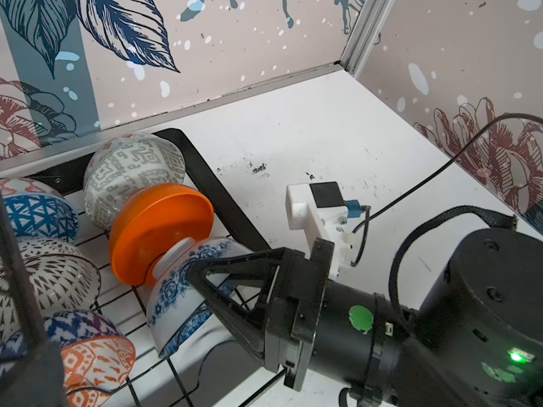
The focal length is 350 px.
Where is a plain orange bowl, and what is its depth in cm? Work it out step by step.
Position in the image: (167, 211)
Edges: (111, 265), (198, 192)
Size in pixels = √((198 - 111)² + (265 - 192)²) = 114 px
Actual size ≈ 10.5 cm
Distance from the camera = focal length · actual size / size in pixels = 350 · 10.5 / 114 = 32.2 cm
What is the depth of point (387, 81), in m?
0.754
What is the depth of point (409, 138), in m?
0.627
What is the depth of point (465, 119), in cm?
64.1
